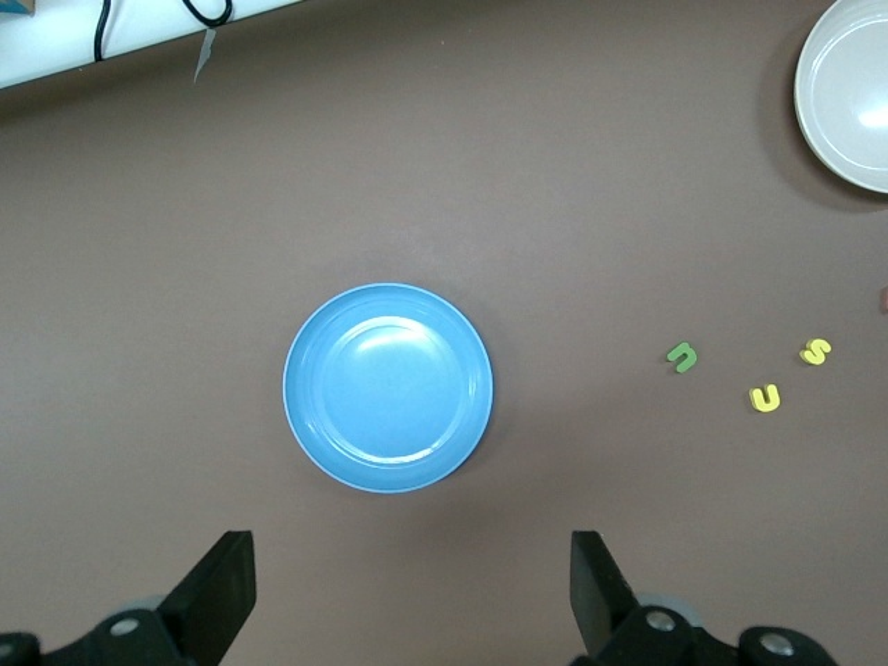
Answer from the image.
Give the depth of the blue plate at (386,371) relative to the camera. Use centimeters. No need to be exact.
52
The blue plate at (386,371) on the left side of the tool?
Yep.
